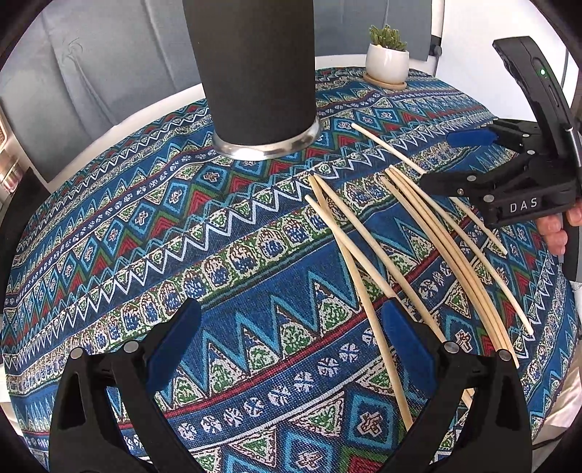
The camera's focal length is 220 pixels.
camera depth of the tall black holder cup located at [254, 72]	131 millimetres
the patterned tablecloth located at [182, 254] camera distance	143 millimetres
the spot at [231, 114] camera depth	163 millimetres
